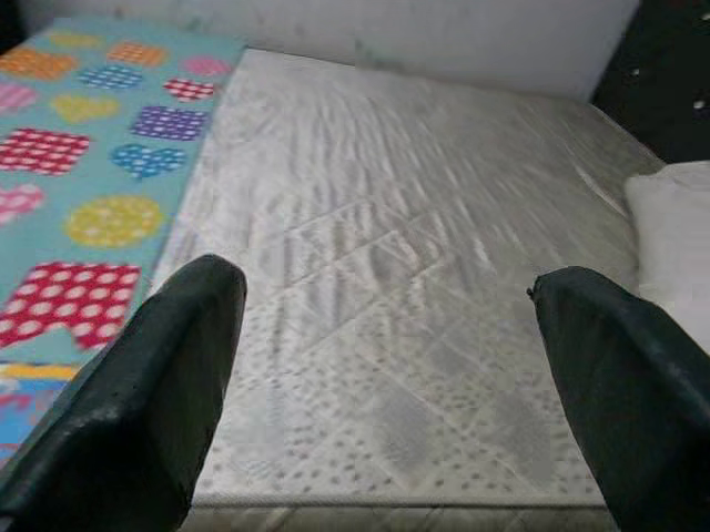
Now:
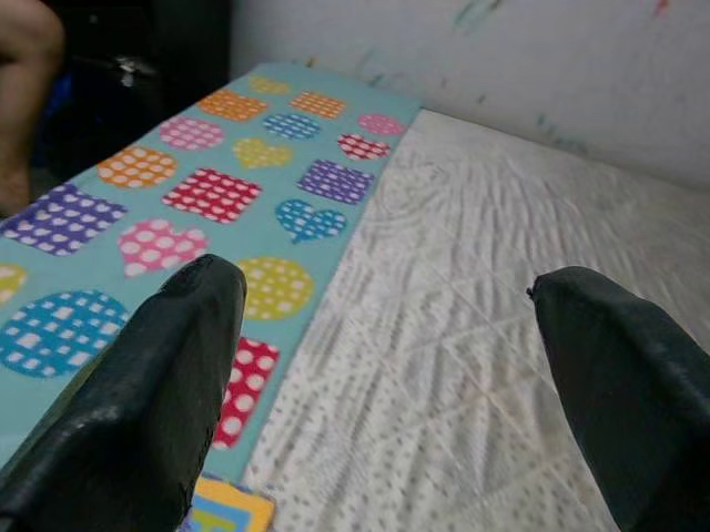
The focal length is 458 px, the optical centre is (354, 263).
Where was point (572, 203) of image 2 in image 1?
[393, 111]
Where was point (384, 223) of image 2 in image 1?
[224, 151]
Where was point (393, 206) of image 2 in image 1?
[231, 136]
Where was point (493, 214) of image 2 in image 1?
[324, 130]
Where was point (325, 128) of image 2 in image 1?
[148, 75]
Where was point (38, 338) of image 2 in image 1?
out of view
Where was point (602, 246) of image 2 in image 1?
[419, 141]
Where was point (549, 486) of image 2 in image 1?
[385, 310]
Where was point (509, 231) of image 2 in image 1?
[339, 140]
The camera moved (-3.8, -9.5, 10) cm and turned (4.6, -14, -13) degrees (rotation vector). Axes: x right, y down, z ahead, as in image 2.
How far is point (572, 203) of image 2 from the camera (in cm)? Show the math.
Same point in image 1: (393, 111)
Lens distortion: small
Without the rotation = (393, 111) rotated by (-4.6, 14, 13) degrees = (539, 169)
Shift in y = 169 - 203 = -34 px
Pixels from centre = 169 - 263 = -94 px
Depth = (focal length * move down - pixels from centre * move ahead) / shift = (458 * (-9.5) - (-94) * 10) / (-34) = (-4351 - (-940)) / (-34) = -3411 / (-34) = 100.3 cm
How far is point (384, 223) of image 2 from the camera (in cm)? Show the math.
Same point in image 1: (224, 151)
Lens distortion: small
Without the rotation = (224, 151) rotated by (-4.6, 14, 13) degrees = (362, 179)
Shift in y = 179 - 223 = -44 px
Pixels from centre = 179 - 263 = -84 px
Depth = (focal length * move down - pixels from centre * move ahead) / shift = (458 * (-9.5) - (-84) * 10) / (-44) = (-4351 - (-840)) / (-44) = -3511 / (-44) = 79.8 cm
